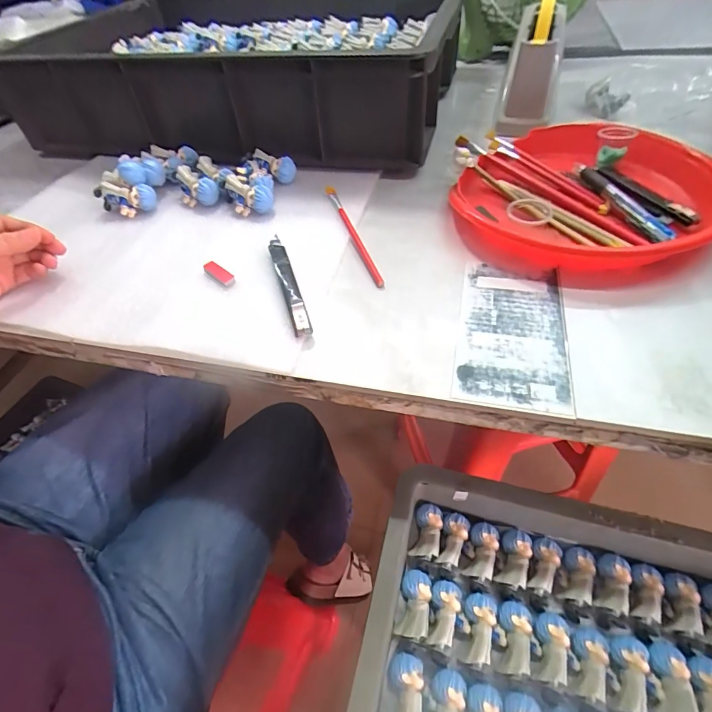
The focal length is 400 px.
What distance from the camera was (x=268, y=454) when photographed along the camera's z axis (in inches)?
21.04

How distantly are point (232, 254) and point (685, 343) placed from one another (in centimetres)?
38.8

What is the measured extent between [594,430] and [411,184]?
0.34 metres

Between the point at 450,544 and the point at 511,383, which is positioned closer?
the point at 511,383

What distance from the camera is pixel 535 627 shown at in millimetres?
352

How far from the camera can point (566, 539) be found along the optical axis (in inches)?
15.37

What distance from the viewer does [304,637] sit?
702 millimetres

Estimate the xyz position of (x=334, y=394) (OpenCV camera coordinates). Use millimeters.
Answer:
(-16, 29, 304)

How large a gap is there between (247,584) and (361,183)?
458mm

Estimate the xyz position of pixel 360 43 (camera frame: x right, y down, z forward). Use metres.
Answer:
(0.007, -0.463, 0.598)

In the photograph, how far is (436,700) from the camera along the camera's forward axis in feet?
1.06

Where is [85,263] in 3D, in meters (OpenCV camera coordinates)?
(-0.278, -0.095, 0.414)

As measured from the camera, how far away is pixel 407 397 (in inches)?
11.30

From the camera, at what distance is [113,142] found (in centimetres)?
54.7

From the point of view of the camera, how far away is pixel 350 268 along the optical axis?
1.240 ft

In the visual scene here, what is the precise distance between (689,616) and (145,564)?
19.20 inches

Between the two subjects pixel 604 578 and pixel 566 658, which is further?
pixel 604 578

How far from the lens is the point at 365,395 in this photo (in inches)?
11.67

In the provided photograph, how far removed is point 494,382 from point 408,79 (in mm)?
339

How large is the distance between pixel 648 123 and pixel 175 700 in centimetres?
86.5

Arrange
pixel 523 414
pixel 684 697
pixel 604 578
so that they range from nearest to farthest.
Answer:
pixel 523 414, pixel 684 697, pixel 604 578

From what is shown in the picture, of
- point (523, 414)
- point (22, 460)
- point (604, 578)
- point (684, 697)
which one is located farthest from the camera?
point (22, 460)

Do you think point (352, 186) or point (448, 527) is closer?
point (448, 527)
